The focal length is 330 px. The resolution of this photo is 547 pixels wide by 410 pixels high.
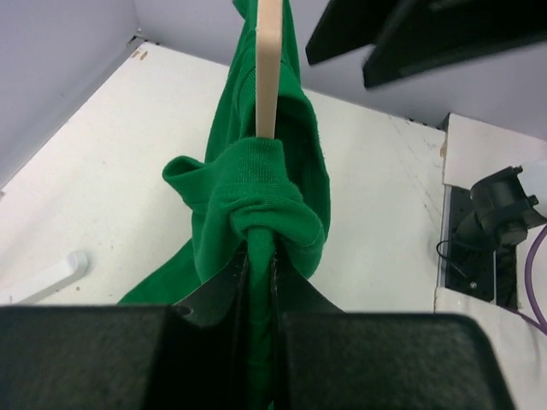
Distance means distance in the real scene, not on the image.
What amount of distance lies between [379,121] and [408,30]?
1.906ft

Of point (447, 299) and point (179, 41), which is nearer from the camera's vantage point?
point (447, 299)

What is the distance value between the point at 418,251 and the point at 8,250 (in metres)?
0.621

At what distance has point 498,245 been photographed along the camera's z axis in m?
0.453

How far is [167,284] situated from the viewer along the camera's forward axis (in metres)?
0.463

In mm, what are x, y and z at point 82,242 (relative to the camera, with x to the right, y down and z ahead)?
(-295, 52, 495)

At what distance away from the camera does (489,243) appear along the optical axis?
47.5 centimetres

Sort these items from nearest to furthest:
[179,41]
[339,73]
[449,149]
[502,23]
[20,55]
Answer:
[502,23], [20,55], [449,149], [339,73], [179,41]

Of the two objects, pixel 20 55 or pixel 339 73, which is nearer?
pixel 20 55

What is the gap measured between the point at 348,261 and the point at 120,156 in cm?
42.8

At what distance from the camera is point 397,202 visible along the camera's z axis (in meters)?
0.585

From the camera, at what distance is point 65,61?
616 millimetres

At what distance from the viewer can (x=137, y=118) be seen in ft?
2.071

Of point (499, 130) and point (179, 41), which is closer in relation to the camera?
point (499, 130)

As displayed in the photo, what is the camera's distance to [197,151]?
60.2 cm

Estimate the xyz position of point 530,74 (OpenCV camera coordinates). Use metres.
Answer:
(0.453, -0.240, 0.594)

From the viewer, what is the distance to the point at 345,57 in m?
0.681

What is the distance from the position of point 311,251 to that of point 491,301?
486 mm

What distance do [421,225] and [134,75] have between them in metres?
0.638

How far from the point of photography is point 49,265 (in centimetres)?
47.3

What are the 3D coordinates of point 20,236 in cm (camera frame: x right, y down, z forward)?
(-38.6, 4.3, 49.1)

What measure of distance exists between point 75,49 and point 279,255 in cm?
71.7

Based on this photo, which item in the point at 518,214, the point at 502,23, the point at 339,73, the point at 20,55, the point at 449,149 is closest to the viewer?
the point at 502,23
